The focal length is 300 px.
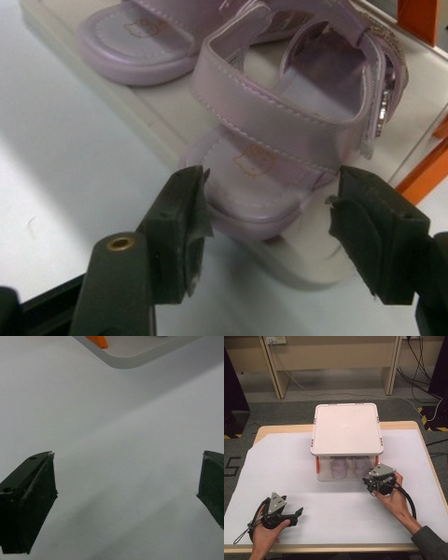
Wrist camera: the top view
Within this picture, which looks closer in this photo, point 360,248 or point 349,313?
point 360,248

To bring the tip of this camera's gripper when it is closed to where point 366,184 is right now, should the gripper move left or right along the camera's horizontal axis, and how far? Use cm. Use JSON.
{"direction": "right", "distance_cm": 2.4}

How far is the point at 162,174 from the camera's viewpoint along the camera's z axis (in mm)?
145

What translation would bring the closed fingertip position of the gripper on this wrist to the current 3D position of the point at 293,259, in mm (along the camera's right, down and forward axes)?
(12, 29, 10)

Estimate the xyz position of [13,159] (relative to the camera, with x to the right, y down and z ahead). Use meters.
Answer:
(-0.091, -0.004, 0.136)

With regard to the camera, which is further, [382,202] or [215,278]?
[215,278]

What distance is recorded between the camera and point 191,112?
0.522ft

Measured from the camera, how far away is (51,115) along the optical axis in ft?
0.499

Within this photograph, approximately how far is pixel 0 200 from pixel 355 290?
152 mm

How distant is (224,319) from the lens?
0.115m

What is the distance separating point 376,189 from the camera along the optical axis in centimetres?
8.0

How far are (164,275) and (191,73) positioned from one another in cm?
12.9

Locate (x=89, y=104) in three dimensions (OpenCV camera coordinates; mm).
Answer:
(-69, -33, 160)

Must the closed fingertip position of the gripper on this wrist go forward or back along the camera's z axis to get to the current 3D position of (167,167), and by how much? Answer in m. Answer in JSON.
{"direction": "forward", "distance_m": 0.035}

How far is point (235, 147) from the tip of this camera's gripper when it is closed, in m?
0.025

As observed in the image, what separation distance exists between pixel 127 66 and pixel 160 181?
2.24 inches

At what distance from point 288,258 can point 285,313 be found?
2.2 centimetres

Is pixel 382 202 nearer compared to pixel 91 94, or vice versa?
pixel 382 202

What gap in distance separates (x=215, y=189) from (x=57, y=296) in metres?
0.055

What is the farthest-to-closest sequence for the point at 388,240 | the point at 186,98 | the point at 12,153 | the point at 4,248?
the point at 186,98
the point at 12,153
the point at 4,248
the point at 388,240

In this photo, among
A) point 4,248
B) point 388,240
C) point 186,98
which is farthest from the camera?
point 186,98

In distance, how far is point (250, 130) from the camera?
9.2 centimetres

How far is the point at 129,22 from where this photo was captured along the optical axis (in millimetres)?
161

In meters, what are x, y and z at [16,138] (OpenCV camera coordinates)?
(-0.094, -0.014, 0.142)

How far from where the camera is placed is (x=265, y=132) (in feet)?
0.300

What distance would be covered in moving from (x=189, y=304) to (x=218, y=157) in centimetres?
5.7

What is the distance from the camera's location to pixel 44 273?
11.4 cm
